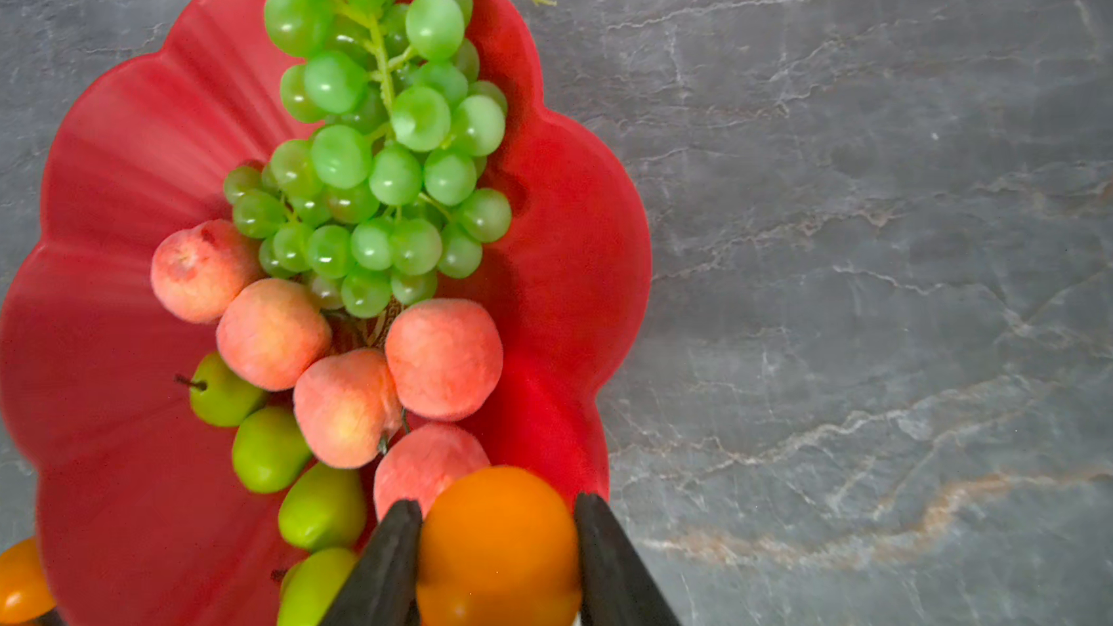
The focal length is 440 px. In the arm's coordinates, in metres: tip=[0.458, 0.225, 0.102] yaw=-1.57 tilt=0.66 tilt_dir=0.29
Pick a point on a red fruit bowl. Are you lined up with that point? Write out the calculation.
Red fruit bowl: at (165, 550)
Spot straight below the gripper: (498, 520)
Gap right in the picture ~ -0.142 m
Gap up in the picture ~ -0.038 m
Picture right, in the arm's axes = (cos(yaw), sin(yaw)) = (cos(-1.57), sin(-1.57)) = (0.001, -1.000)
Picture up, in the arm's axes = (-sin(yaw), cos(yaw)) = (1.000, 0.001)
Move = gap right * picture right + gap up * picture up = -0.142 * (0.001, -1.000) + (-0.038) * (1.000, 0.001) = (-0.038, 0.142) m
Goal = tip + move = (0.458, 0.225) + (-0.038, 0.142) = (0.420, 0.367) m
Distance to move = sqrt((-0.038)**2 + 0.142**2) = 0.147 m
Lined up (within 0.02 m)? 0.147 >= 0.02, so no
